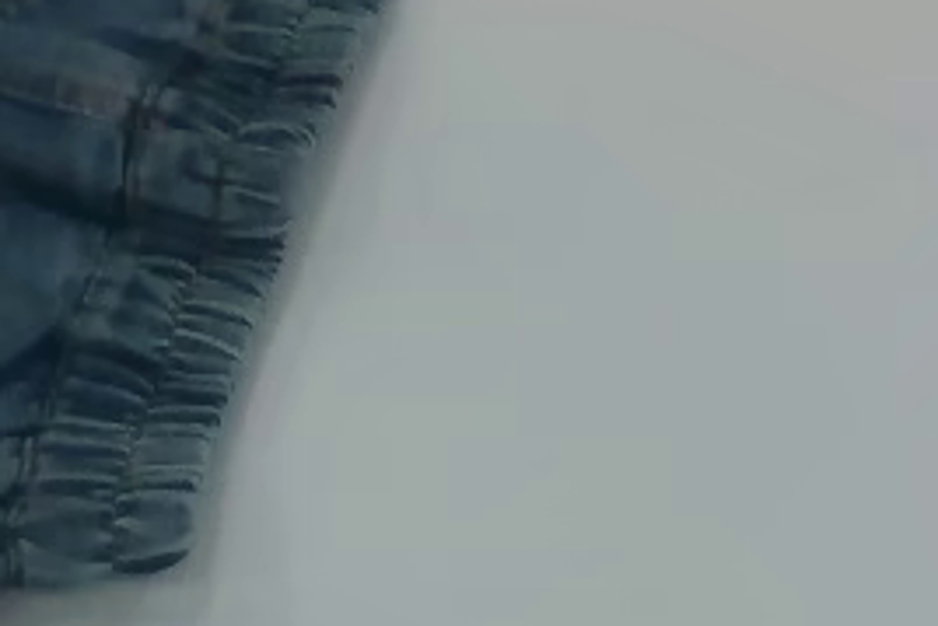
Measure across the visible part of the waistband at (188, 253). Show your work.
True size ≈ 3.8 cm
Endpoints: (120, 229), (268, 282)
Size in the image = √((268 - 120)² + (282 - 229)²) = 157 px
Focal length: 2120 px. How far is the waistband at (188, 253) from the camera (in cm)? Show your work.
Depth = focal length · true size / size in the image = 2120 · 3.8 / 157 = 51.3 cm
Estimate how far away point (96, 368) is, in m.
0.50
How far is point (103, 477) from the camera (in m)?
0.49
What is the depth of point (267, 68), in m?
0.56
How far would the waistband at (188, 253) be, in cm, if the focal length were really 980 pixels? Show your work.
Depth = focal length · true size / size in the image = 980 · 3.8 / 157 = 23.7 cm
